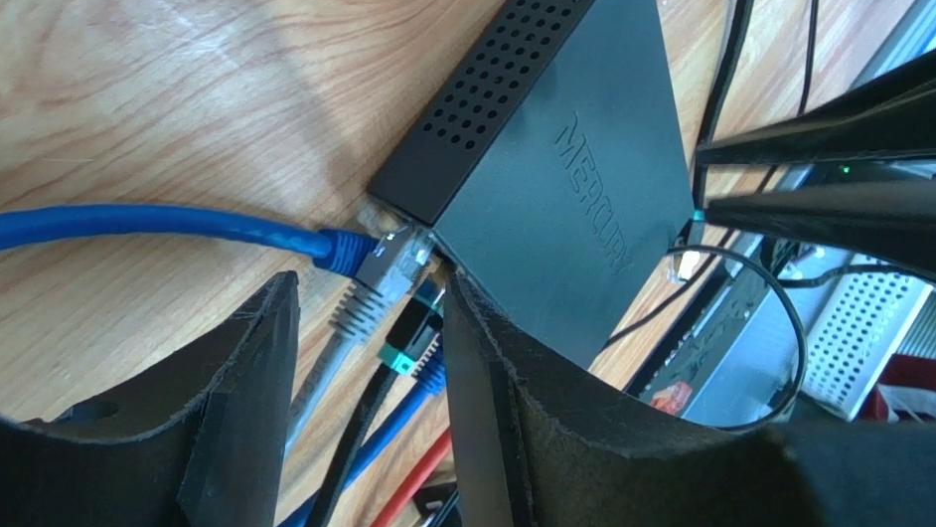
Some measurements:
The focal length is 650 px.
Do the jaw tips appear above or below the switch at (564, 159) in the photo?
Below.
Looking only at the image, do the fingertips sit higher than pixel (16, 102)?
No.
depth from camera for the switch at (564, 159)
19.1 centimetres.
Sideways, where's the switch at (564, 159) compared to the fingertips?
5.7 centimetres right.
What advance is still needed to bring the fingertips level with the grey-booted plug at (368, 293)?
1.0 centimetres.
